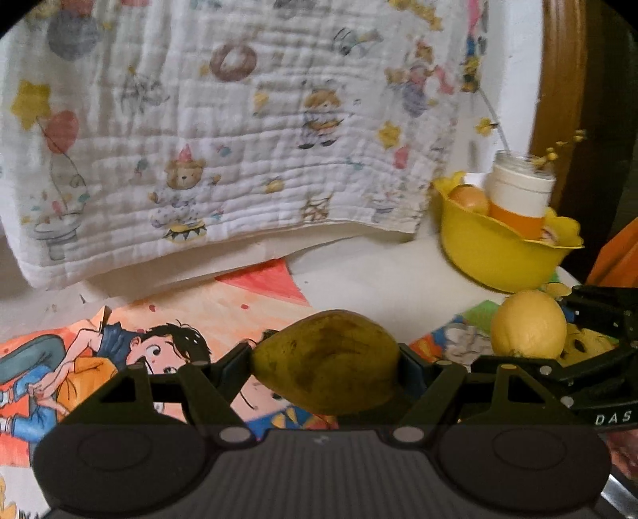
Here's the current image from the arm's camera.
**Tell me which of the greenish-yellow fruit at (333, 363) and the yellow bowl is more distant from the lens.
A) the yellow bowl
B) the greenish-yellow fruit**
A

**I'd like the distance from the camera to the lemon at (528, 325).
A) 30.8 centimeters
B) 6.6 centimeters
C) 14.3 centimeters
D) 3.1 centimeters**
C

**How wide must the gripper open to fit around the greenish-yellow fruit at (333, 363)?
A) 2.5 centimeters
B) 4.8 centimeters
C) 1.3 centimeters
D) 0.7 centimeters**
B

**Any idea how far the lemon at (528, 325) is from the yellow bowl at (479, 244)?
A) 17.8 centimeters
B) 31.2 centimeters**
A

